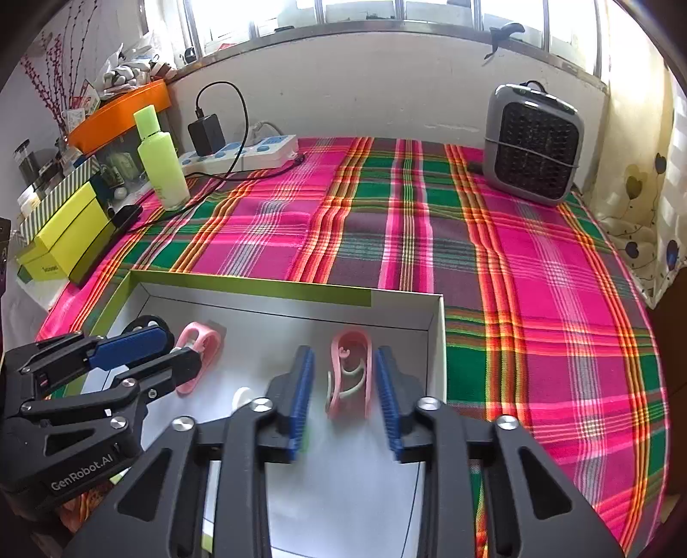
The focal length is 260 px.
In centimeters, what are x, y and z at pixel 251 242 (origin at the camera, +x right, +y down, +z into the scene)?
(-8.1, -4.2, 22.7)

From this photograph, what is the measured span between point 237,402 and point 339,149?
0.35 meters

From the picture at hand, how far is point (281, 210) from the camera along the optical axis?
0.25 meters

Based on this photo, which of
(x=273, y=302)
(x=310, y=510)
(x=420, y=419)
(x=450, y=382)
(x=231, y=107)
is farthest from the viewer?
(x=231, y=107)

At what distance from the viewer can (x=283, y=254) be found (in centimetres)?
21.3

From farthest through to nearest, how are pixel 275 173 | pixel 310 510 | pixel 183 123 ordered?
pixel 183 123 > pixel 275 173 > pixel 310 510

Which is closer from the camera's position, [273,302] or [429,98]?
[273,302]

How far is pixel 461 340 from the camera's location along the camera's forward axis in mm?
149

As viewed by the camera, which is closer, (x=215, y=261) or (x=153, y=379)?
(x=153, y=379)

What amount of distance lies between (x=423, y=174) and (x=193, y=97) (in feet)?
1.77

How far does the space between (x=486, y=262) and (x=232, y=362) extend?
19.8cm

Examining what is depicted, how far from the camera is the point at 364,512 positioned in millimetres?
93

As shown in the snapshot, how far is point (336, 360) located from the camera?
0.13 m

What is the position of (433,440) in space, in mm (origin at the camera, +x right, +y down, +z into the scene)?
(26, 44, 64)

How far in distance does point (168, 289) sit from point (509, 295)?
26.2cm

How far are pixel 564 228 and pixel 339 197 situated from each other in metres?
0.26

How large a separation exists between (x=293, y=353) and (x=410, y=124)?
1.490 ft

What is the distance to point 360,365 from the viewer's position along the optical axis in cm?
13.1

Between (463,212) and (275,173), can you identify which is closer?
(463,212)

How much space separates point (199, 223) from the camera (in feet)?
0.86

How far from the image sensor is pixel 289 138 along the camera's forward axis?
34.4cm

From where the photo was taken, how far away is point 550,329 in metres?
0.14

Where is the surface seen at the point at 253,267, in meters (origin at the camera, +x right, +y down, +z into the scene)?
(-0.071, -0.017, 0.207)
